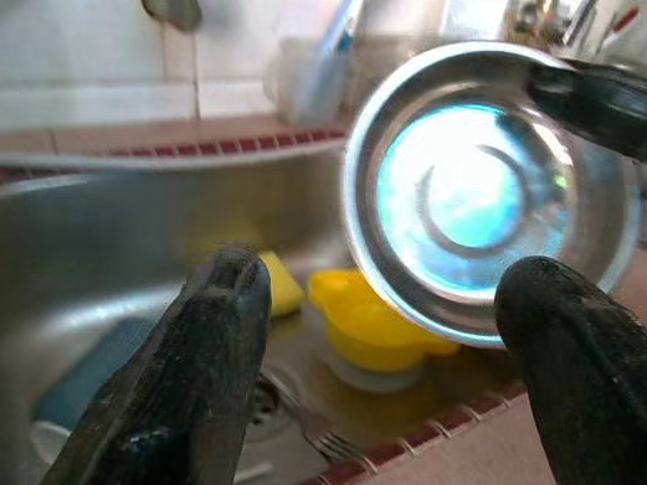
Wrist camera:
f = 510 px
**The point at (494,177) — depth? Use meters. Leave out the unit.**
0.259

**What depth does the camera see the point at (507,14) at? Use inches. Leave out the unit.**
20.3

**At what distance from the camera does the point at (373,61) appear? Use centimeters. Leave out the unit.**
48.3

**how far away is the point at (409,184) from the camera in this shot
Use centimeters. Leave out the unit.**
25.3

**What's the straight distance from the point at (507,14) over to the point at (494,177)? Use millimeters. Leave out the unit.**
347

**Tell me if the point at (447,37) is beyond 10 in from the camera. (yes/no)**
Yes

